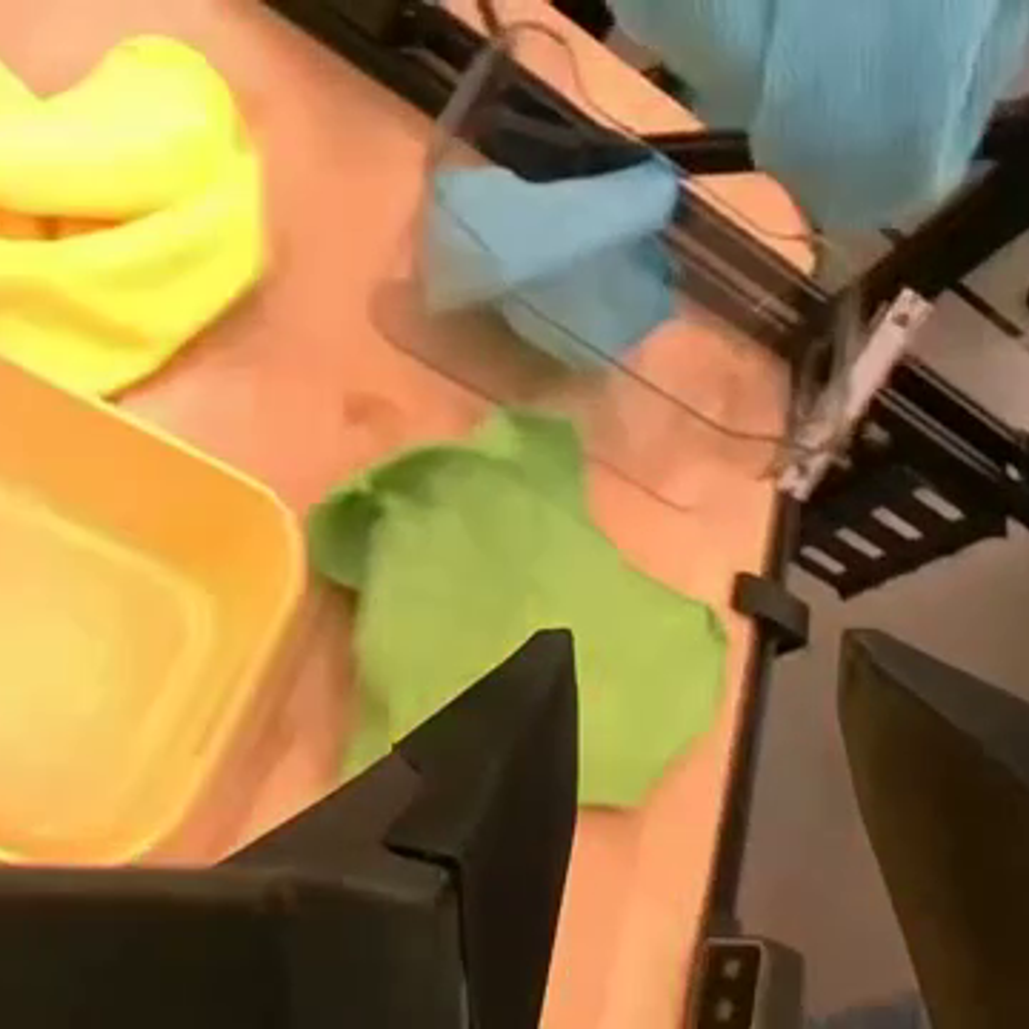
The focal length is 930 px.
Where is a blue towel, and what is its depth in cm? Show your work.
Position in the image: (544, 252)
Endpoints: (550, 184), (550, 353)
Size in pixels = 353 - 184 = 169 px
Real size ≈ 8.4 cm
Distance from the camera = focal length × real size / size in pixels = 930 × 8.4 / 169 = 46.2 cm
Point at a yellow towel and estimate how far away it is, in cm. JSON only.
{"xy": [50, 215], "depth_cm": 38.8}
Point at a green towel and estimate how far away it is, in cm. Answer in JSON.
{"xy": [461, 541], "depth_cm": 43.9}
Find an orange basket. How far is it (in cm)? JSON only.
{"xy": [4, 581], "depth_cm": 35.2}
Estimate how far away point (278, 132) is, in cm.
51.6
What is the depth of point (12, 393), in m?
0.32
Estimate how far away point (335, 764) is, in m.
0.40
